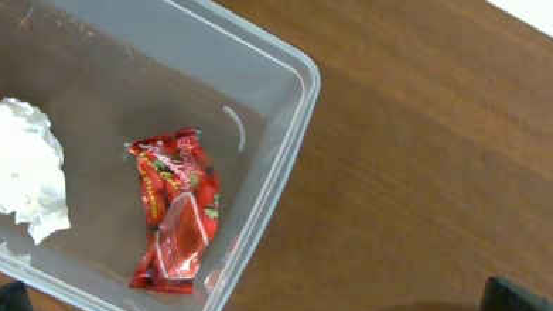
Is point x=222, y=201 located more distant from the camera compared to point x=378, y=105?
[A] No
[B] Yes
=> A
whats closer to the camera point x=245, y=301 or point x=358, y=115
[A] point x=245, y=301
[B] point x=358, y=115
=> A
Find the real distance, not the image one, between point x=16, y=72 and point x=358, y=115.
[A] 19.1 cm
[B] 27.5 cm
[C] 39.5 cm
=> B
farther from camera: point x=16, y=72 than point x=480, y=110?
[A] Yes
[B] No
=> B
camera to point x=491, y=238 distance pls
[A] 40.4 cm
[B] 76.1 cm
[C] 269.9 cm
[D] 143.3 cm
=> A
